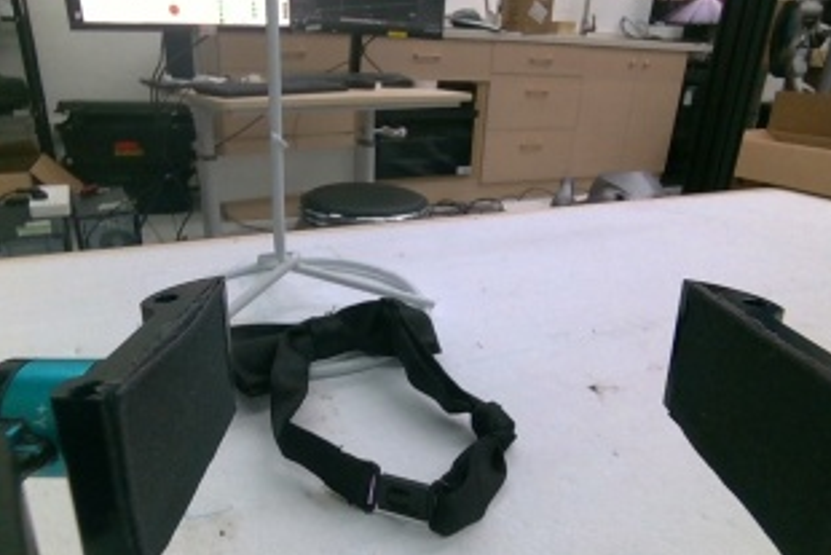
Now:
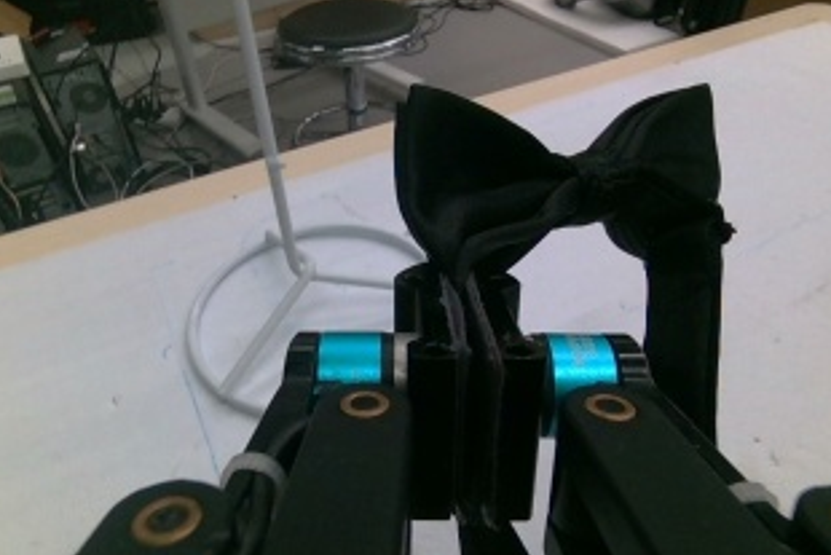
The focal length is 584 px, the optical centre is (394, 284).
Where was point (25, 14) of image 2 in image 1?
[79, 182]
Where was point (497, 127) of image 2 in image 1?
moved
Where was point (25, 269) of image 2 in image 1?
[25, 266]
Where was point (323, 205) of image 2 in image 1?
[316, 251]
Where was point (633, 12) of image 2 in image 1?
hidden
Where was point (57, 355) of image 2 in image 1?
[33, 318]
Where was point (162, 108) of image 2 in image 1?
hidden
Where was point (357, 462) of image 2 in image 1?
on the gripper
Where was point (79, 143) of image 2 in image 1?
hidden
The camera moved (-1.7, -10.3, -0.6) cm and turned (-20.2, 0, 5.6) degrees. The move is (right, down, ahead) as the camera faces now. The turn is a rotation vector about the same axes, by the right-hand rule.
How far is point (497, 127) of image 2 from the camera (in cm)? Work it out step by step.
Match in image 1: it moved, so can't triangulate
Estimated depth ≈ 10.1 cm
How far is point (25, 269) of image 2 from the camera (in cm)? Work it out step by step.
Match in image 1: (25, 266)
Lens distortion: small
Without the rotation = (25, 266) rotated by (20.2, 0, -5.6) degrees = (-10, 89)
Shift in y = 89 − 269 = -180 px
Pixels from centre = 89 − 284 = -195 px
Depth = (focal length × move down − pixels from centre × move ahead) ÷ shift = (584 × (-10.3) − (-195) × (-0.6)) ÷ (-180) = (-6015.2 − 117) ÷ (-180) = -6132.2 ÷ (-180) = 34.1 cm
